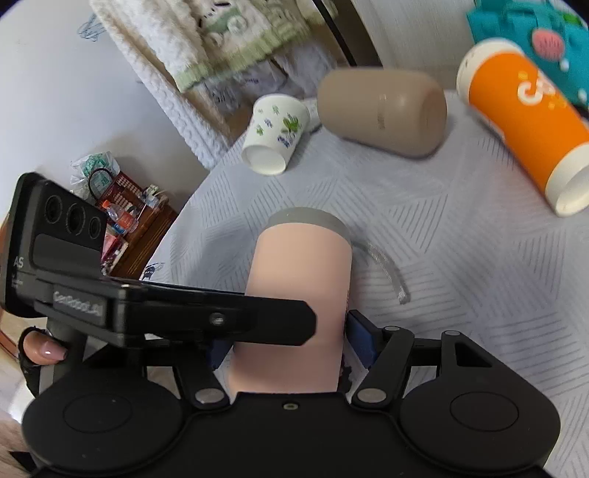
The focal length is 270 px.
Q: Tell me the distance from the viewpoint to pixel (251, 194). Tell me briefly.
A: Pixel (251, 194) sits about 0.303 meters away.
Q: Tell me if pixel (260, 121) is farther away than pixel (208, 172). Write 1 for yes and 0 for no.
A: 0
Q: Work out how far pixel (251, 194) is from pixel (208, 172). Tell me briefly.
A: It comes to 1.238 meters.
